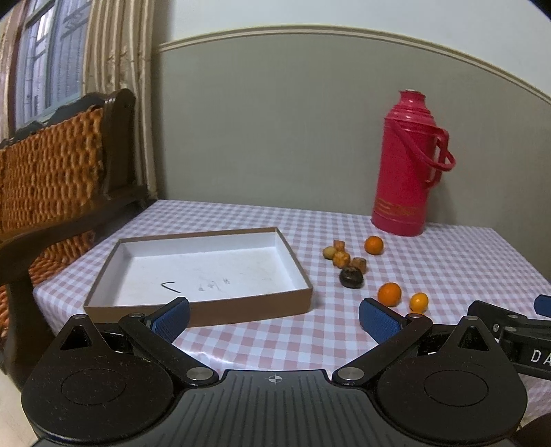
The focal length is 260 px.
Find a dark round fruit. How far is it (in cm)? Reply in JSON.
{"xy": [351, 276], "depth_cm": 41.1}
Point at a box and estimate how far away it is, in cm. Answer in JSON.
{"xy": [236, 275], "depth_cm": 44.4}
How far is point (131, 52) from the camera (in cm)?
59.4
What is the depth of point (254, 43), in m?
0.60
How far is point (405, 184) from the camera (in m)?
0.56
